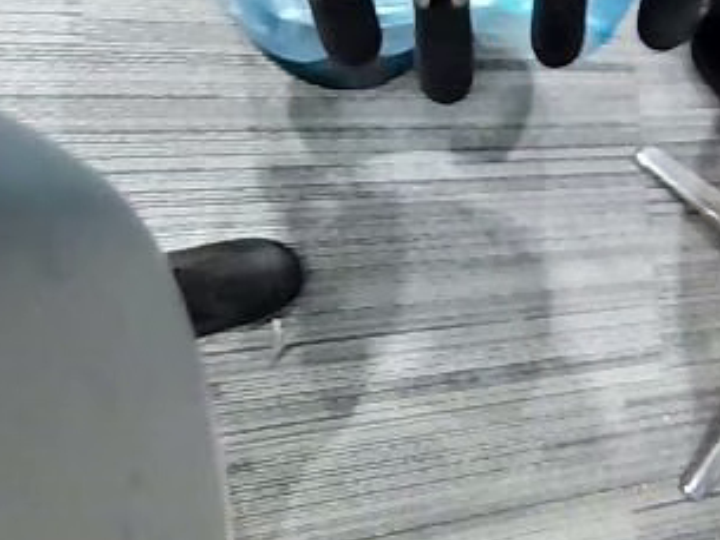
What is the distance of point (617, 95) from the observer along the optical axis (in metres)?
0.61

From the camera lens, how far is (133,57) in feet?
1.81

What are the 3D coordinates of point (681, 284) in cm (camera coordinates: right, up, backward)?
(29.2, -1.4, -60.9)

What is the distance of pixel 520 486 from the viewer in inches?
22.97

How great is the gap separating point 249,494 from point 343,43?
1.481 feet

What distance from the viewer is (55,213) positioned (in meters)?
0.17

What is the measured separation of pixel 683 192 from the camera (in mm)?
594

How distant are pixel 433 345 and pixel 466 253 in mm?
79

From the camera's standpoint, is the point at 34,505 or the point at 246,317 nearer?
the point at 34,505

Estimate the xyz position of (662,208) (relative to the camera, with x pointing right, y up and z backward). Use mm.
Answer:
(275, 56, -610)

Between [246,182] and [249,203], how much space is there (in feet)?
0.05

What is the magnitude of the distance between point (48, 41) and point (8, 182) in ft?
1.44

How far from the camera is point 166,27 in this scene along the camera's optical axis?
555 millimetres

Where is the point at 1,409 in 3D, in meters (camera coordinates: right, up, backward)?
(-0.062, -0.024, -0.145)

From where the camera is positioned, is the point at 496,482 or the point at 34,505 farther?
the point at 496,482

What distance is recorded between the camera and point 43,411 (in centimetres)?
15.3

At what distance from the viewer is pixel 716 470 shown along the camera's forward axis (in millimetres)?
594

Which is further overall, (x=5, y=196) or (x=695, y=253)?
(x=695, y=253)

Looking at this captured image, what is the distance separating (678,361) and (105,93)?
0.51 metres

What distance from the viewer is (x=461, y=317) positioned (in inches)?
22.83

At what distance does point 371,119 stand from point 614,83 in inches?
8.96
